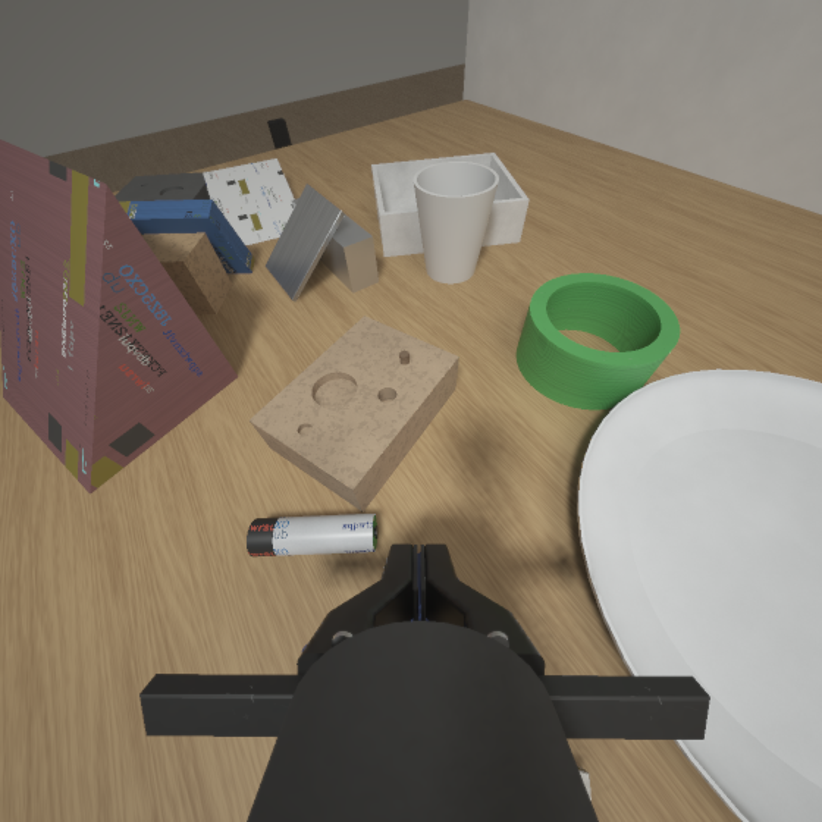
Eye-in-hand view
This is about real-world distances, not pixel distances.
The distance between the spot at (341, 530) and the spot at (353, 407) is 7.4 centimeters.
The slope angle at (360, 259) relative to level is 90 degrees.
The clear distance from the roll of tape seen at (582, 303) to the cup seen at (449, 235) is 8.5 centimeters.
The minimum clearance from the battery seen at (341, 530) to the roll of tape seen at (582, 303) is 15.4 centimeters.
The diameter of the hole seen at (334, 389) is 3.0 centimeters.
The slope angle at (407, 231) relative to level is 90 degrees.
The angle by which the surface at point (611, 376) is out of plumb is 0 degrees.
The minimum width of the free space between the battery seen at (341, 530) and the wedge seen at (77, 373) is 11.5 centimeters.
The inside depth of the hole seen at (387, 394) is 1.3 centimeters.
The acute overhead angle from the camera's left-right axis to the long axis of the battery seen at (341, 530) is 2 degrees.
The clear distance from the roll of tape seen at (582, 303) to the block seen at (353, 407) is 5.6 centimeters.
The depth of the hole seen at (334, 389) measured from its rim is 0.7 centimeters.
